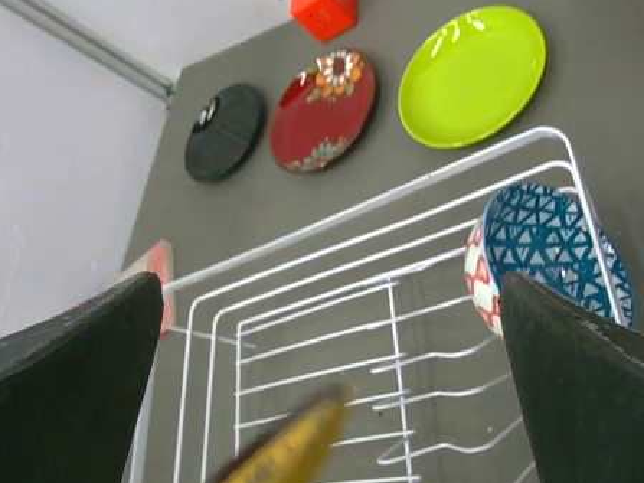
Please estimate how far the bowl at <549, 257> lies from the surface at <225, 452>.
That's roughly 14.8 inches.
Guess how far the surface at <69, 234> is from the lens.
Roughly 34.5 inches from the viewpoint.
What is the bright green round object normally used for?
Serving food
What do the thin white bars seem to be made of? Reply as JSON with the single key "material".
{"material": "metal"}
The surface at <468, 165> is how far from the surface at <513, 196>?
Straight line: 5.5 inches.
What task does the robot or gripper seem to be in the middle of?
Loading dishes into a rack
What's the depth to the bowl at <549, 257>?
Roughly 15.2 inches.
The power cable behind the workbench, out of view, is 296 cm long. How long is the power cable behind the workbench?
The power cable is 296 cm long.
